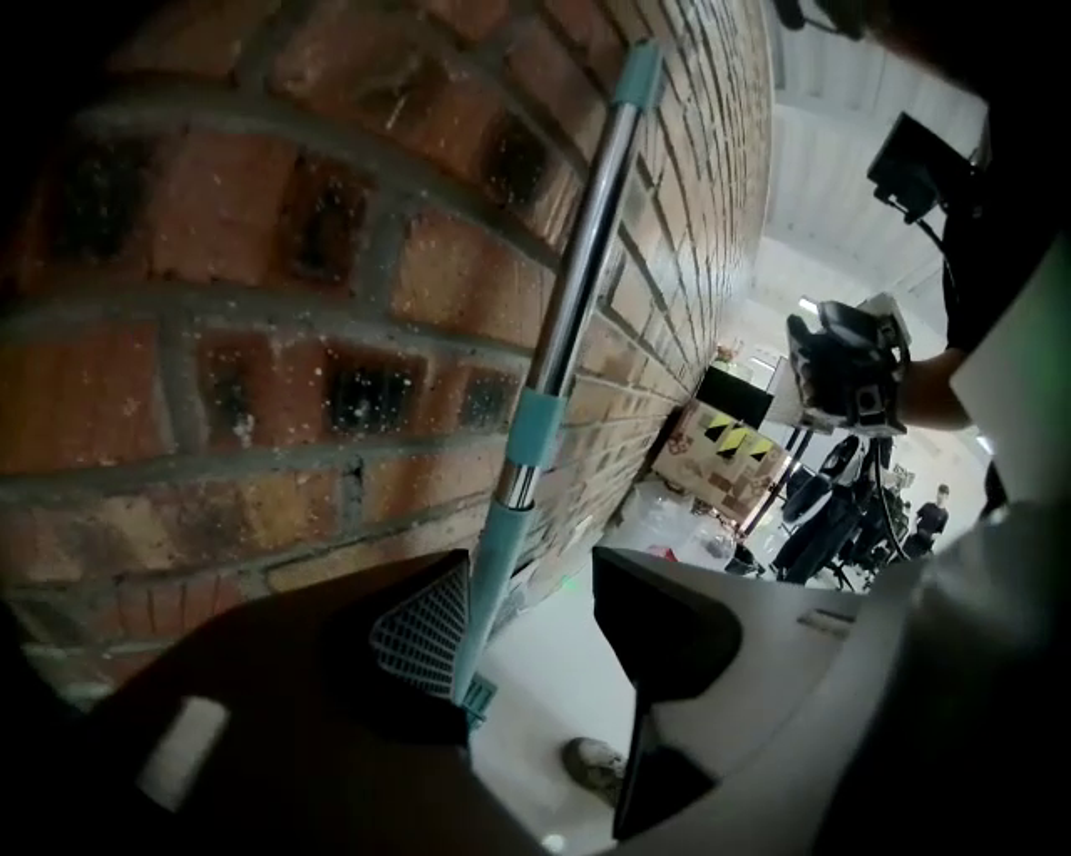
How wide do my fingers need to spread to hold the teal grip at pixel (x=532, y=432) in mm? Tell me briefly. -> About 24 mm, judging by the image.
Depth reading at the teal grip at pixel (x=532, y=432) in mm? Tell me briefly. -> Approximately 130 mm.
